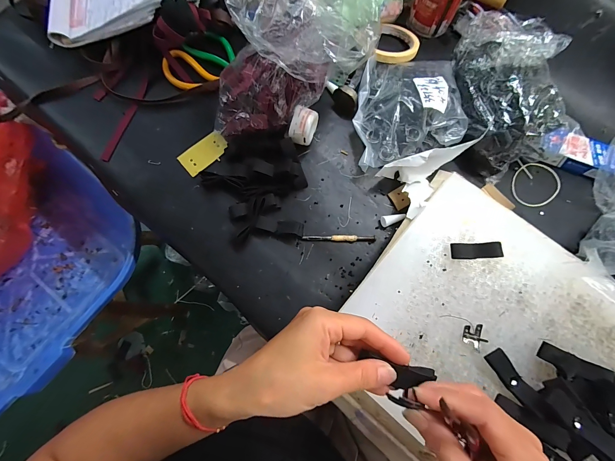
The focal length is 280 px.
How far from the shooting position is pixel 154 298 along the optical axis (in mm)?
1021

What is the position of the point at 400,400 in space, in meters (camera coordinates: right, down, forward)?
(0.066, 0.120, 0.196)

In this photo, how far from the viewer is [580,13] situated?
0.388 metres

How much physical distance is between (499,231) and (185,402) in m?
0.360

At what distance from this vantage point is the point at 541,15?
0.403 metres

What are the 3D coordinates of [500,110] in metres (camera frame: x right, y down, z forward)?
(0.237, -0.147, 0.342)

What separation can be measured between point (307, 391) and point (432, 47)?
1.683ft

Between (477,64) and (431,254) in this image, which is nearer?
(431,254)

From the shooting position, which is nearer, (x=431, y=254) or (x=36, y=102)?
(x=431, y=254)

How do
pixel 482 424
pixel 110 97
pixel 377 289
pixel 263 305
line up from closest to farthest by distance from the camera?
pixel 482 424 → pixel 377 289 → pixel 263 305 → pixel 110 97

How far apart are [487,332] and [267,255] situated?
0.260 m

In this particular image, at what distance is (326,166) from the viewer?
1.276 ft

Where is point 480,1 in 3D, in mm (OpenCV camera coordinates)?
(262, -347, 424)

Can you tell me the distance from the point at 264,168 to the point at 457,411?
0.303 metres

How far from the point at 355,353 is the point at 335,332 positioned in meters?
0.039

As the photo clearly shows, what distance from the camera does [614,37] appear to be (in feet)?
1.236

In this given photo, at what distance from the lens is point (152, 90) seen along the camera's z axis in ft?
1.340

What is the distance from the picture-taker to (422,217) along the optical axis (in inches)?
12.79

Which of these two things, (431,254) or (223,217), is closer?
(431,254)

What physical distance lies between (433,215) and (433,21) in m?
0.310

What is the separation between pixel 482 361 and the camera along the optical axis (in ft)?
0.946

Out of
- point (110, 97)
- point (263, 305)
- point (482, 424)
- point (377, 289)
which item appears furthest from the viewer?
point (110, 97)

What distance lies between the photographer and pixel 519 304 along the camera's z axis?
30.2 centimetres
